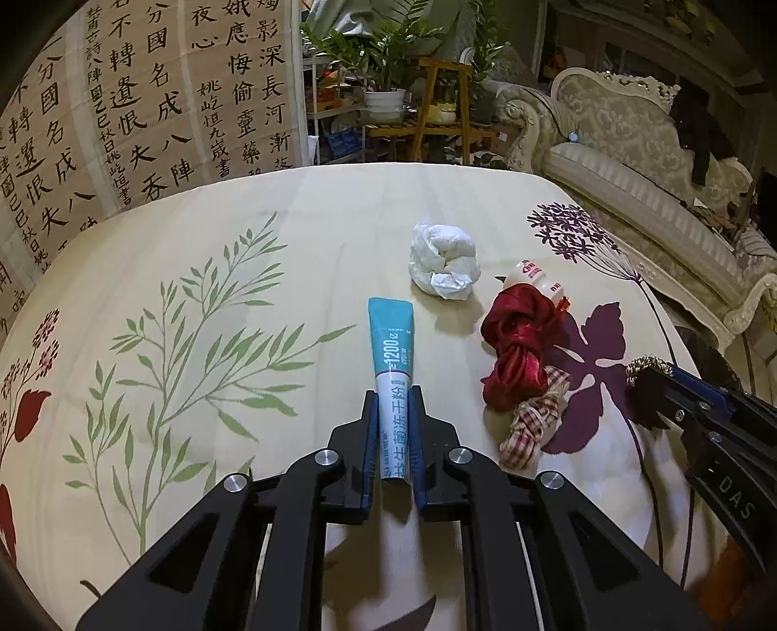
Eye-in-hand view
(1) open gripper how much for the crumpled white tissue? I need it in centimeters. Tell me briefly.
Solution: My estimate is 3.9cm.
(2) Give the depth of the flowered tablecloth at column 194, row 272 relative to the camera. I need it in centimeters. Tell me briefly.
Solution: That's 18.6cm.
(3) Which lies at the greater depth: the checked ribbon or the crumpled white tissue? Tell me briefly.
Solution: The crumpled white tissue lies farther out.
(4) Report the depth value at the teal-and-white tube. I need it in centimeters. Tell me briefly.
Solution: 13.6cm or so.
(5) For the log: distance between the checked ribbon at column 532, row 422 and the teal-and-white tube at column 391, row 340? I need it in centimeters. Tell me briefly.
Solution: It's about 7.3cm.
